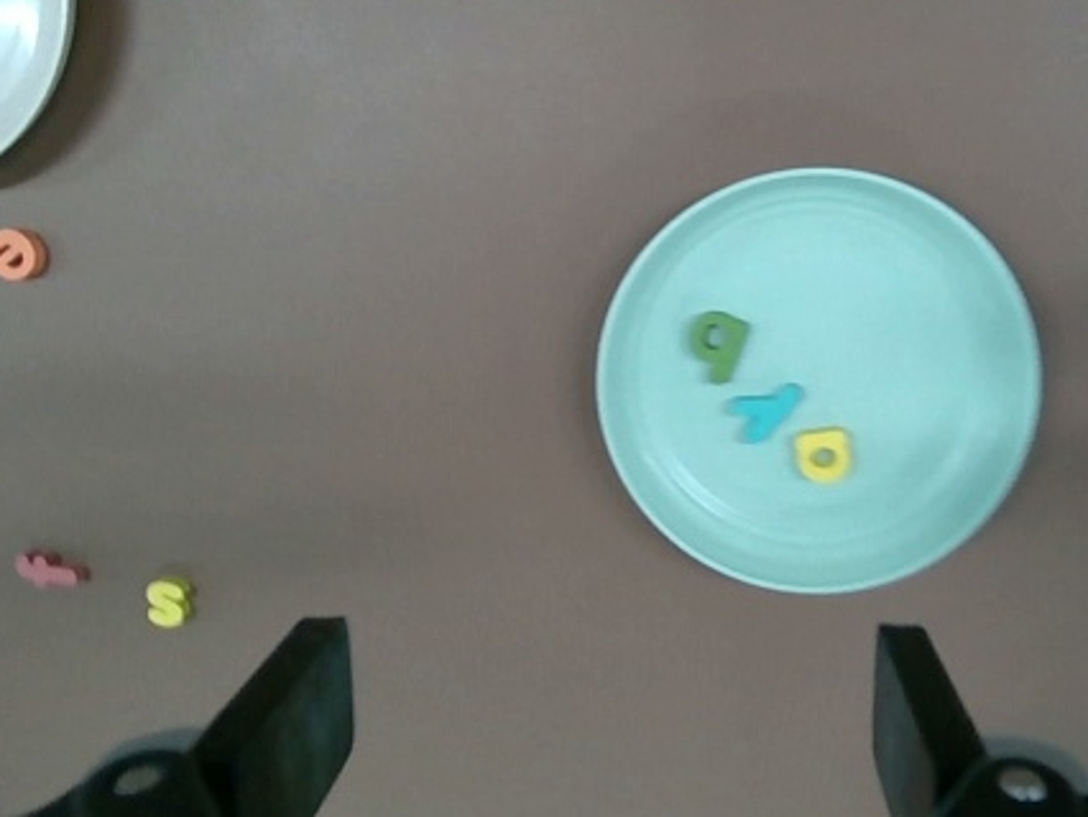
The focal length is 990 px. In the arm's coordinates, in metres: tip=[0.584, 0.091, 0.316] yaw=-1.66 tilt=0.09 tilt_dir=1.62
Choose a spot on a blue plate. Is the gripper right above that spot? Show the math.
Blue plate: at (879, 305)
Where the gripper would land: (714, 337)
Error right in the image ≈ 0.077 m
Error up in the image ≈ 0.016 m
Image right, in the arm's axes = (cos(yaw), sin(yaw)) = (cos(-1.66), sin(-1.66)) = (-0.089, -0.996)
Image up, in the arm's axes = (-sin(yaw), cos(yaw)) = (0.996, -0.089)
Move = error right · image right + error up · image up = 0.077 · (-0.089, -0.996) + 0.016 · (0.996, -0.089) = (0.009, -0.078) m
Target = tip + move = (0.584, 0.091) + (0.009, -0.078) = (0.593, 0.013) m
Length of the move = √(0.009² + (-0.078)²) = 0.079 m
Lined up (within 0.02 m)? 0.079 ≥ 0.02, so no
